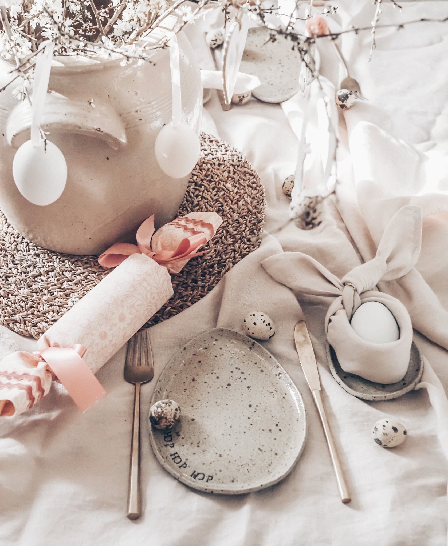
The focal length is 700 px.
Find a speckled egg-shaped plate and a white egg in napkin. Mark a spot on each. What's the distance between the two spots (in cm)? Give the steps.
Speckled egg-shaped plate: pixel (228, 415), depth ≈ 66.6 cm
White egg in napkin: pixel (362, 300), depth ≈ 71.6 cm
Gap across the image ≈ 17.5 cm
Depth gap = 71.6 - 66.6 = 5.0 cm
Total distance = √(gap across the image² + depth gap²) = √(17.5² + 5.0²) = 18.2 cm
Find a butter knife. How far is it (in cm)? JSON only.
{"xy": [317, 396], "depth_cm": 67.5}
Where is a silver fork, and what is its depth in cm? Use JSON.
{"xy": [137, 377], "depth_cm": 68.8}
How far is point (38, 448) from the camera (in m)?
0.635
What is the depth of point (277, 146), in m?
0.957
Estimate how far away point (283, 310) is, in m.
0.748
